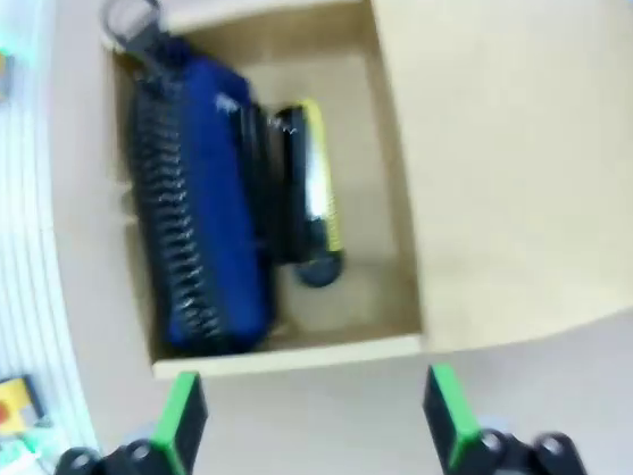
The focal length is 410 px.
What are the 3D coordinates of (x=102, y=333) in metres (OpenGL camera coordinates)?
(-0.199, -0.088, -0.342)

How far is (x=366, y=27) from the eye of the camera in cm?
26.9

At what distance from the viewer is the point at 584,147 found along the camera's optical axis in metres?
0.225

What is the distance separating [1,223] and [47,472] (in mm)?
395

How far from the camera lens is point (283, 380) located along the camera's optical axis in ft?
1.095

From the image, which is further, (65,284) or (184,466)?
(65,284)

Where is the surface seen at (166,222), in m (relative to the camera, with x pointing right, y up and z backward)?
(-0.089, 0.010, -0.236)

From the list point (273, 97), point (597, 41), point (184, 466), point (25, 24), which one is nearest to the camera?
point (184, 466)

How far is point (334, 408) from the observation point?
332 mm

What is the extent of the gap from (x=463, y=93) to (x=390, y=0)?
75mm

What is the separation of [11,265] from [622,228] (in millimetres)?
710

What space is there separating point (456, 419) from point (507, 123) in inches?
7.33

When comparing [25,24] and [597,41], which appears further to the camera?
[25,24]

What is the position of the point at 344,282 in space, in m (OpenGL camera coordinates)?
(0.023, -0.036, -0.327)

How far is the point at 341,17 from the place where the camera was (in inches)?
10.27

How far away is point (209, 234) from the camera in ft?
0.780

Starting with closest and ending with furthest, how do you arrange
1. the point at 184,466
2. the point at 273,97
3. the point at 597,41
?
the point at 184,466, the point at 597,41, the point at 273,97

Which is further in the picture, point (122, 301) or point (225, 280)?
point (122, 301)

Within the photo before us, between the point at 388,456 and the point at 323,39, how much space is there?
356 mm

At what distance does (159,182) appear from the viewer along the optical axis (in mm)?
235

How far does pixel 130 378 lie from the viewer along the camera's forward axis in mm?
342

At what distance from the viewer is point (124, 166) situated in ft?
0.849

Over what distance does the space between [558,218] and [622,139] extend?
8.1 cm
